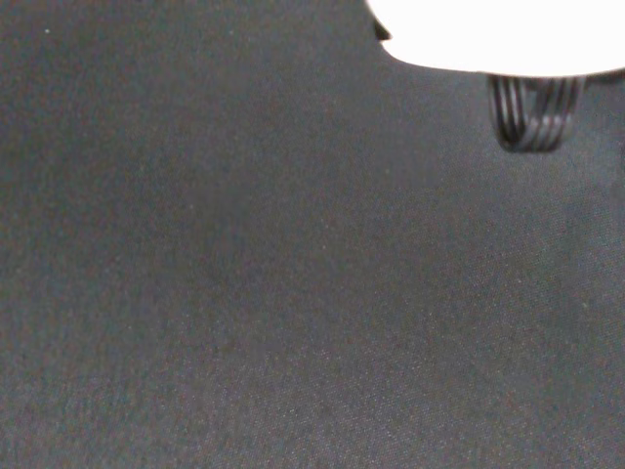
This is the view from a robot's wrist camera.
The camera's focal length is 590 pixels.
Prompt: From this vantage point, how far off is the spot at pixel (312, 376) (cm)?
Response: Somewhere near 19 cm.

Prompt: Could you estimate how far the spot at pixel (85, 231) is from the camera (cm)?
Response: Roughly 19 cm.

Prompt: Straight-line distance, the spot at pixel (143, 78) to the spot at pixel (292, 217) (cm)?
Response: About 7 cm.

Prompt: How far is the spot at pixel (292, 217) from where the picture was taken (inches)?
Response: About 8 in.

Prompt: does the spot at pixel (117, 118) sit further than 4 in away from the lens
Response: yes

